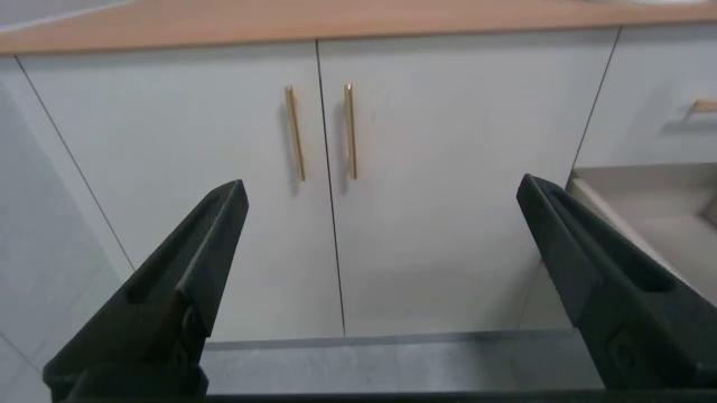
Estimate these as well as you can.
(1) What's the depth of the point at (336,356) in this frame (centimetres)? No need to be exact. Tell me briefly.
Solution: 81 cm.
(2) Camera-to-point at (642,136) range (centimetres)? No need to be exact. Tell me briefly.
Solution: 51 cm from the camera.
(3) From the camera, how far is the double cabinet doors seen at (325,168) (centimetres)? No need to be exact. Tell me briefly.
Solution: About 52 cm from the camera.
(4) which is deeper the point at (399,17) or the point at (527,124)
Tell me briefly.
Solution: The point at (527,124) is more distant.
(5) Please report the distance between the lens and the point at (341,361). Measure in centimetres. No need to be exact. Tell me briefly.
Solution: About 80 cm.
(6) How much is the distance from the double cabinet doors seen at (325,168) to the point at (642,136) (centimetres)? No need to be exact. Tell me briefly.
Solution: roughly 45 cm
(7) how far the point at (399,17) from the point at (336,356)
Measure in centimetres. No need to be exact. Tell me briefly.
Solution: Roughly 68 cm.
